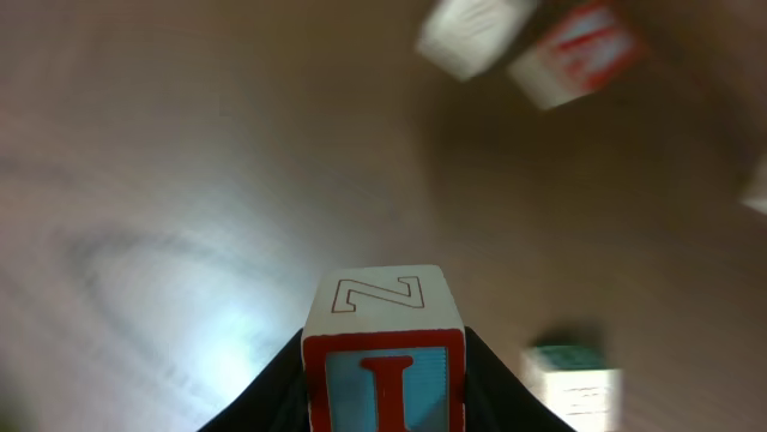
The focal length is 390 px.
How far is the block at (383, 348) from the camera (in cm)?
7.7
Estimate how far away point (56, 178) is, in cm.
19.7
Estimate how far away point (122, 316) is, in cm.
20.2
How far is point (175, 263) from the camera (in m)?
0.20
